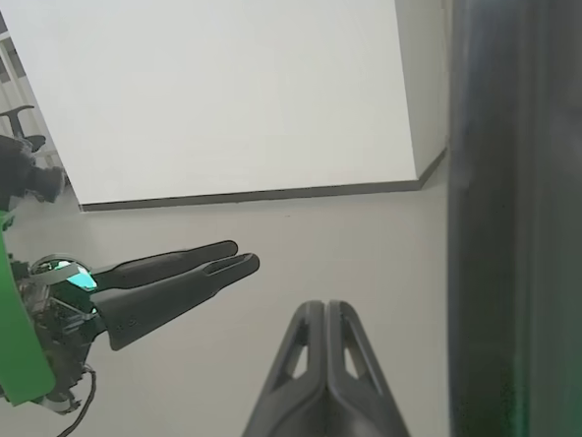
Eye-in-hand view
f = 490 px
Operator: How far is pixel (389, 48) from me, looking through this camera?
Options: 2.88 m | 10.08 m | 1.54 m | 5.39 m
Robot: 1.54 m
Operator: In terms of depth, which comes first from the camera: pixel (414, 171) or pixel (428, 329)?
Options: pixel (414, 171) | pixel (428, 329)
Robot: pixel (428, 329)
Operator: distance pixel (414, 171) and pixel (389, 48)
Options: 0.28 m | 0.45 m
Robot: 0.45 m
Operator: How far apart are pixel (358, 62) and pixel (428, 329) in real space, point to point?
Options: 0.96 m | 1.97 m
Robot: 0.96 m
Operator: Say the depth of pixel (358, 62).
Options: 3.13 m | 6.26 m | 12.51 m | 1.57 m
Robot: 1.57 m
